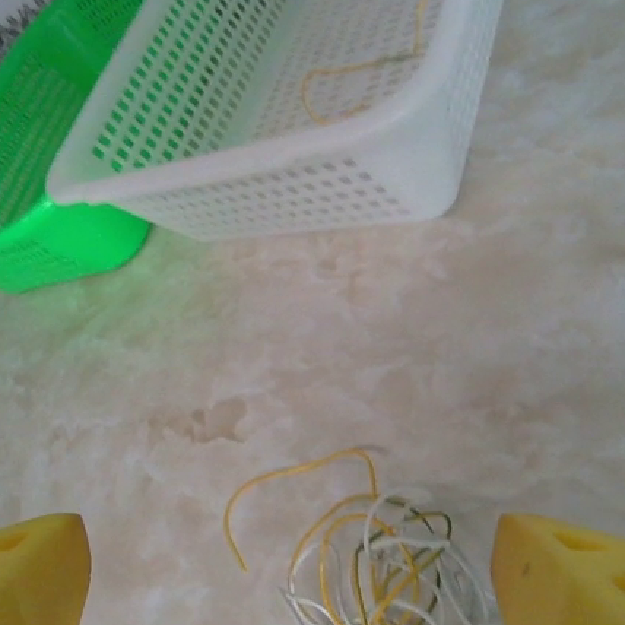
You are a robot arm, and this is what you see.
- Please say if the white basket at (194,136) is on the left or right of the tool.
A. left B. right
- A.
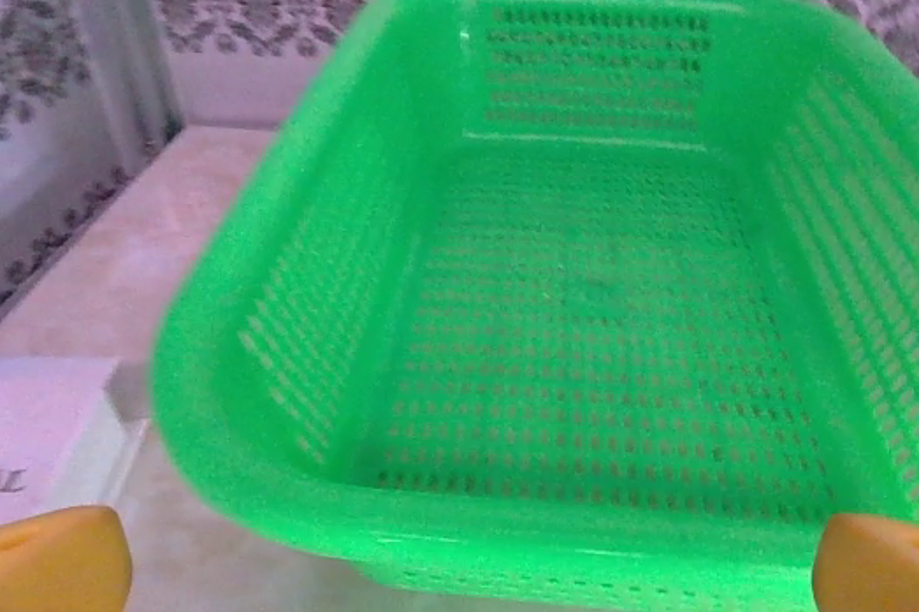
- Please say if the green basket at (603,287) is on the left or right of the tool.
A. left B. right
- B.
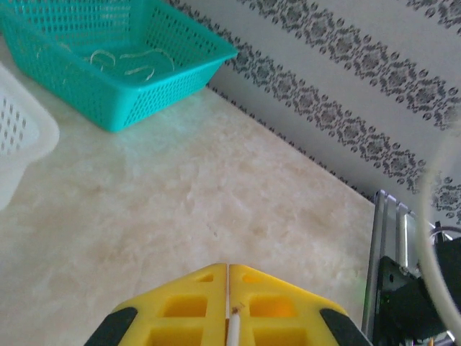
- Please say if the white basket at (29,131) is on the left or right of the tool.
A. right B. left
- B.
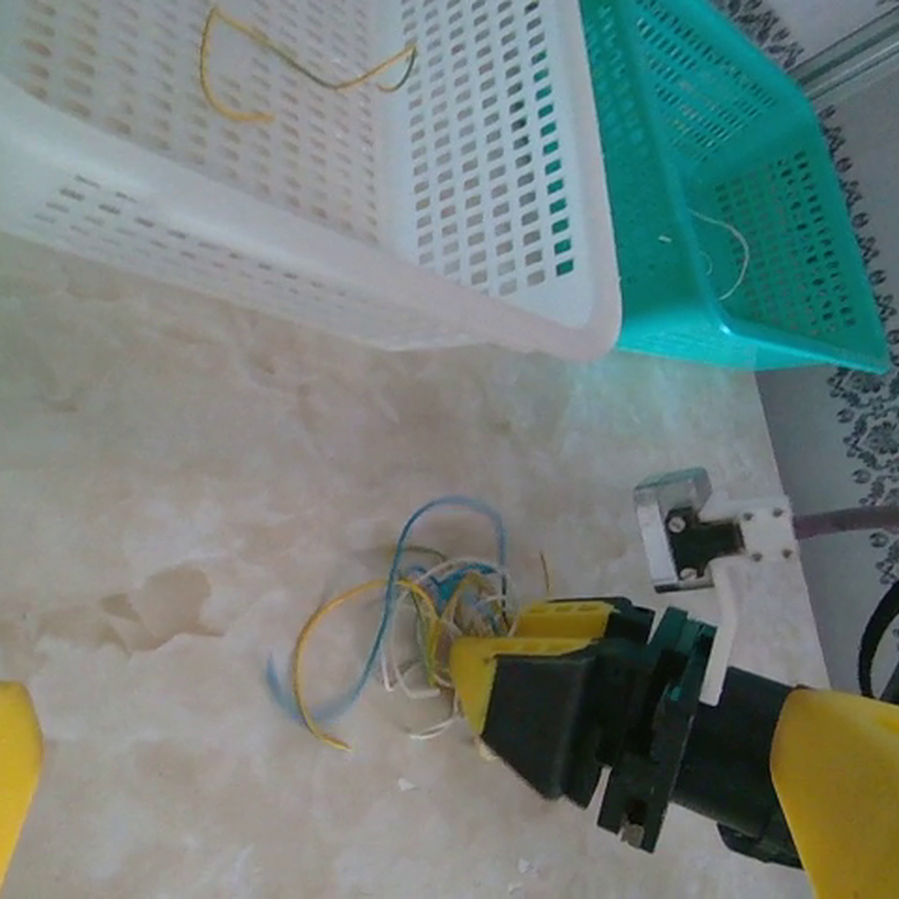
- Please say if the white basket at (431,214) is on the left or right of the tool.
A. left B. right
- B.
